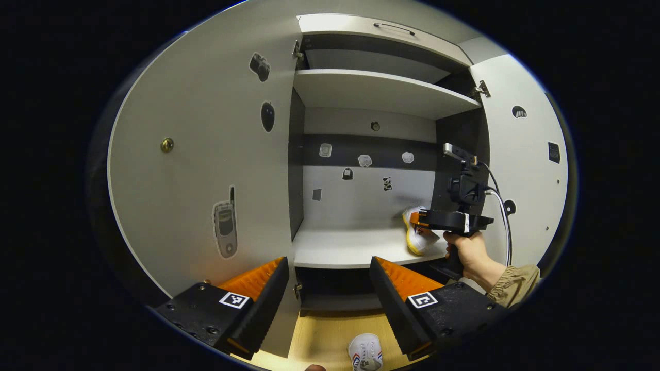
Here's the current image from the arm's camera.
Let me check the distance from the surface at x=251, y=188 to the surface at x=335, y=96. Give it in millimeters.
Best guess: 369 millimeters.

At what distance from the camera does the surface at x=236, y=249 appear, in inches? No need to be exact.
Roughly 4 inches from the viewpoint.

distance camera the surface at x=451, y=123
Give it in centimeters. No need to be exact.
It's 38 centimeters away.

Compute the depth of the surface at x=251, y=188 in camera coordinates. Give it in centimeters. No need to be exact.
The surface at x=251, y=188 sits about 14 centimeters away.

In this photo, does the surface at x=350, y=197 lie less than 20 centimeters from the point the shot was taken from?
no

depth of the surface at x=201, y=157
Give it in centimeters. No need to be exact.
I'd estimate 7 centimeters.

